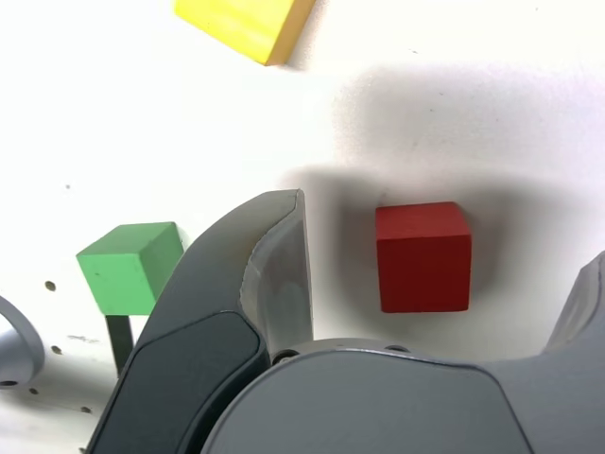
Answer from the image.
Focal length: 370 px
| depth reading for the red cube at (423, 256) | 6.3 inches |
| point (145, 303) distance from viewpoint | 8.0 inches |
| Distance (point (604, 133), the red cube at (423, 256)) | 3.8 inches |
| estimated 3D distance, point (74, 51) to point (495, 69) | 8.0 inches |
